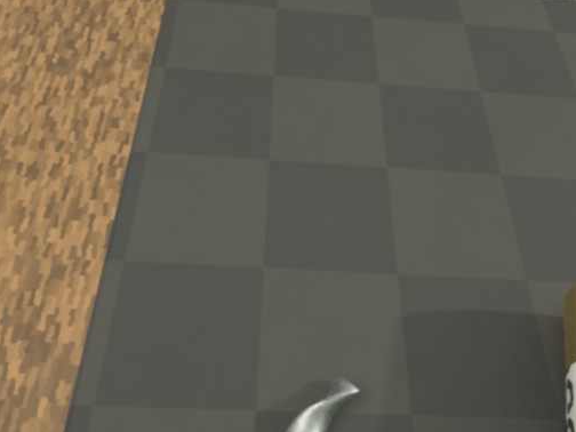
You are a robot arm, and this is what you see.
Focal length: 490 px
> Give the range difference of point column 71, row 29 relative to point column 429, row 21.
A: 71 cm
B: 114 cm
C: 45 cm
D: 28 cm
B
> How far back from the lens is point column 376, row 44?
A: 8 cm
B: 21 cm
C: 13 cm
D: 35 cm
B
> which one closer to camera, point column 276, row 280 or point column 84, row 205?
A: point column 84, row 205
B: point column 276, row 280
B
